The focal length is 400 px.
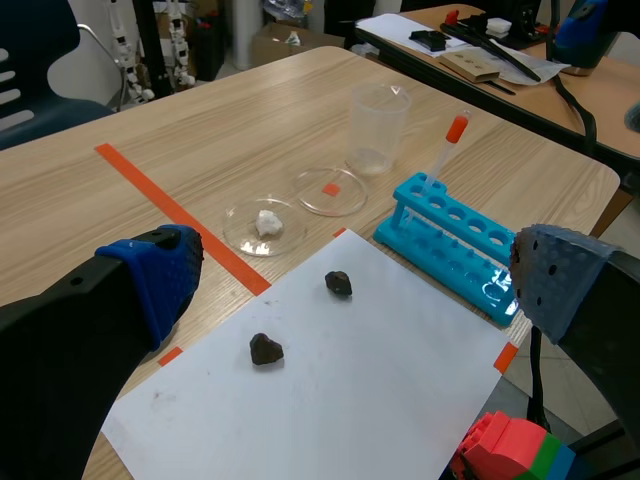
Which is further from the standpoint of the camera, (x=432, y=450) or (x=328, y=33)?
(x=328, y=33)

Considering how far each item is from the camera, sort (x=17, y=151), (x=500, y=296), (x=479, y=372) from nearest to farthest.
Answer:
1. (x=479, y=372)
2. (x=500, y=296)
3. (x=17, y=151)

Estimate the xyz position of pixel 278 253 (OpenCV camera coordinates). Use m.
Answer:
(-0.047, 0.007, 0.412)

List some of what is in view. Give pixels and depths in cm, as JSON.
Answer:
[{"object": "dropper", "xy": [446, 150], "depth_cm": 35.7}]

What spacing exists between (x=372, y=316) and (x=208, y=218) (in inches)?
8.29

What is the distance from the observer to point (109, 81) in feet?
5.76

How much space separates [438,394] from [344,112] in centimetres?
46.7

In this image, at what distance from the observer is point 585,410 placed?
1029mm

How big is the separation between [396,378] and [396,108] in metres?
0.33

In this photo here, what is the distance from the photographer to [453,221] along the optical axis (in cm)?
36.6

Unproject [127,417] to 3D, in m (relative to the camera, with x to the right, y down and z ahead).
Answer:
(-0.144, 0.126, 0.287)

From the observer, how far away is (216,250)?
0.41 meters

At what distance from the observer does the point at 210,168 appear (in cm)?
50.0

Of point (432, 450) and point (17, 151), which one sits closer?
point (432, 450)

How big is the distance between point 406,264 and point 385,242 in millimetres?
35

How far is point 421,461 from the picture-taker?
0.941ft

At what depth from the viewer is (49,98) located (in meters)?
1.05

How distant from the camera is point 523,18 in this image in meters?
1.03
